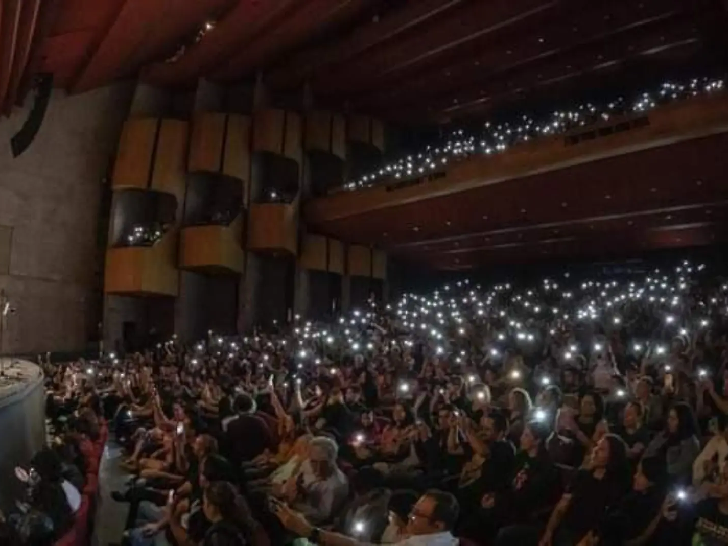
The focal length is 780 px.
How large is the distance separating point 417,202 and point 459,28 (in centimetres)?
452

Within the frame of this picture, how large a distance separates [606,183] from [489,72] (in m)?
6.97

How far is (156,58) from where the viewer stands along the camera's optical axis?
2202 cm

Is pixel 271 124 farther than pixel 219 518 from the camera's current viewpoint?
Yes

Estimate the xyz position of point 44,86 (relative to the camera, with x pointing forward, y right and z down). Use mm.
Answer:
(19186, -7956, -4658)

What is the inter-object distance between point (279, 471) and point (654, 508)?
2468 mm

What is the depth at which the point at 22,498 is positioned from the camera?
570 centimetres

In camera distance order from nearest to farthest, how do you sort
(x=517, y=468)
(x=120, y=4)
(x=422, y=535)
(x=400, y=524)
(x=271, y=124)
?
(x=422, y=535) < (x=400, y=524) < (x=517, y=468) < (x=120, y=4) < (x=271, y=124)

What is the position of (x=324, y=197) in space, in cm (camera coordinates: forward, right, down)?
(2344, -119, -229)

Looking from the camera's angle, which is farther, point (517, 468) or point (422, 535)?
point (517, 468)

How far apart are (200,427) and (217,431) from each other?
0.47 feet

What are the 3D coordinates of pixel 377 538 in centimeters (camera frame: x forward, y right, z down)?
(378, 6, 129)

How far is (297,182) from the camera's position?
80.0 feet

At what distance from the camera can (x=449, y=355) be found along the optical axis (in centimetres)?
1077

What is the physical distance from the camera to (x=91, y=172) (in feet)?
70.8

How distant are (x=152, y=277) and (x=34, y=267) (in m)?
3.02

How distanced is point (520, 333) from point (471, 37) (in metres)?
10.8

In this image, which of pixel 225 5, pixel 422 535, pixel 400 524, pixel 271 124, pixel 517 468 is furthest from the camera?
pixel 271 124

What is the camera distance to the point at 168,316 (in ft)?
74.6

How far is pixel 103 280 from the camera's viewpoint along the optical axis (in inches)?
853

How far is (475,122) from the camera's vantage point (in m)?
26.7

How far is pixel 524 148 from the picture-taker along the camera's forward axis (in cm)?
1726

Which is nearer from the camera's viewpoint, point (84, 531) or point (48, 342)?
point (84, 531)
